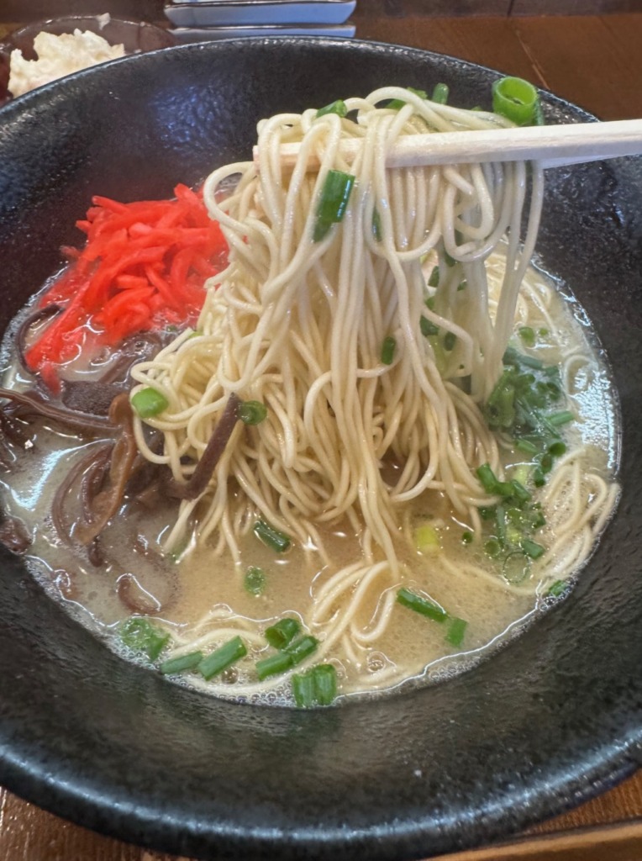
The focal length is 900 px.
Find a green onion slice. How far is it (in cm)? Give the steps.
Location: (332, 202)
Opposite edges: (318, 241), (344, 172)
Apparent size = sqrt((344 - 318)**2 + (241 - 172)**2) = 74 px
Physical size ~ 1.6 cm
Distance from the camera = focal length * physical size / apparent size = 900 * 1.6 / 74 = 19.5 cm
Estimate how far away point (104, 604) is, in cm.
22.5
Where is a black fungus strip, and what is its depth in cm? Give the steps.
Location: (115, 473)
Opposite edges: (92, 541), (128, 394)
Apparent size = sqrt((128 - 92)**2 + (541 - 394)**2) = 151 px
Physical size ~ 3.9 cm
Distance from the camera = focal length * physical size / apparent size = 900 * 3.9 / 151 = 23.2 cm
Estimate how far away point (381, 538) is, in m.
0.23
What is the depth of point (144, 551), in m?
0.23
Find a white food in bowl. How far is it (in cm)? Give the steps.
Location: (59, 59)
Opposite edges: (9, 75), (121, 44)
Apparent size = sqrt((121 - 9)**2 + (75 - 44)**2) = 116 px
Physical size ~ 4.3 cm
Distance from the camera = focal length * physical size / apparent size = 900 * 4.3 / 116 = 33.4 cm
